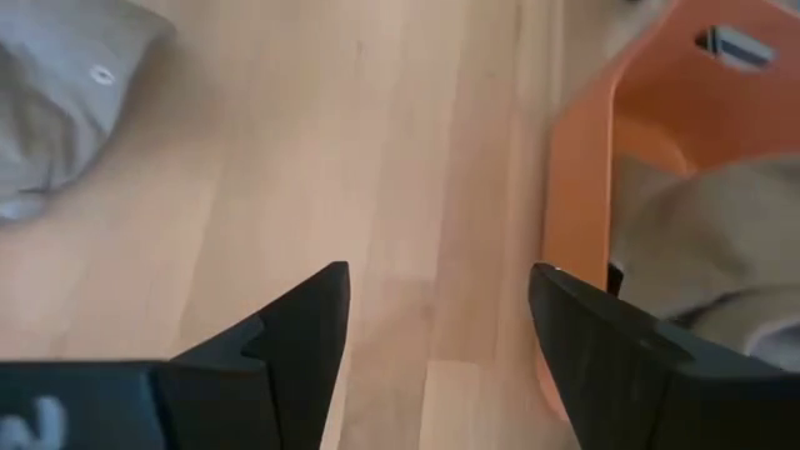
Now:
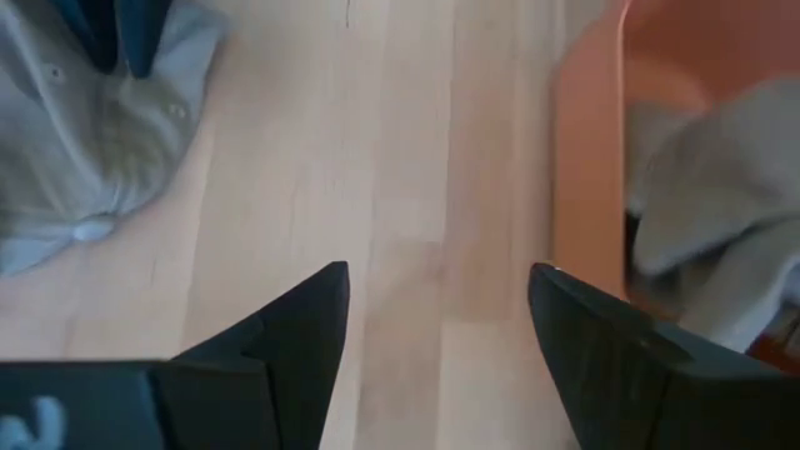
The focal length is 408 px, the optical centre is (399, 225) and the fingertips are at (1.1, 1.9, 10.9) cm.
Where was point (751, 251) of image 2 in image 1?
[722, 321]
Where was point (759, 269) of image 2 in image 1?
[729, 336]
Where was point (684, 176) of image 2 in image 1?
[664, 239]
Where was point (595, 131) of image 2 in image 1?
[585, 187]
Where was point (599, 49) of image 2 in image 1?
[593, 110]
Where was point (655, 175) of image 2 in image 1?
[637, 232]
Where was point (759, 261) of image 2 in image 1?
[729, 331]
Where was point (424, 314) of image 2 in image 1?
[411, 351]
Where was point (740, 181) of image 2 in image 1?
[713, 251]
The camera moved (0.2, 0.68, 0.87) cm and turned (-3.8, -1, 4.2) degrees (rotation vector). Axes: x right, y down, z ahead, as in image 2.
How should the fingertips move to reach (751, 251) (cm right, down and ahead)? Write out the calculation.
In image 1: (722, 321)
Lens distortion: small
Without the rotation = (722, 321) rotated by (3.8, 1, -4.2) degrees = (735, 270)
Disparity in y = 270 - 251 = 19 px
Pixels from centre = 270 - 225 = 45 px
Depth = (focal length · move down - pixels from centre · move ahead) / disparity = (408 · 0.68 - 45 · 0.87) / 19 = (277.44 - 39.15) / 19 = 238.29 / 19 = 12.5 cm
Right of the camera ≈ 11.0 cm
Down from the camera ≈ 0.8 cm
Offset = (right, down, depth) - fingertips = (11.0, 0.8, 12.5) - (1.1, 1.9, 10.9) = (9.9, -1.1, 1.6) cm
Is that point where the fingertips would close? no
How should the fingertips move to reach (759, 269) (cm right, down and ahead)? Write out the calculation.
In image 1: (729, 336)
Lens distortion: small
Without the rotation = (729, 336) rotated by (3.8, 1, -4.2) degrees = (743, 284)
Disparity in x = 743 - 759 = -16 px
Pixels from centre = 743 - 399 = 344 px
Depth = (focal length · move right - pixels from centre · move ahead) / disparity = (408 · 0.2 - 344 · 0.87) / (-16) = (81.6 - 299.28) / (-16) = -217.68 / (-16) = 13.6 cm
Right of the camera ≈ 12.2 cm
Down from the camera ≈ 1.5 cm
Offset = (right, down, depth) - fingertips = (12.2, 1.5, 13.6) - (1.1, 1.9, 10.9) = (11.1, -0.4, 2.7) cm
Is that point where the fingertips would close? no
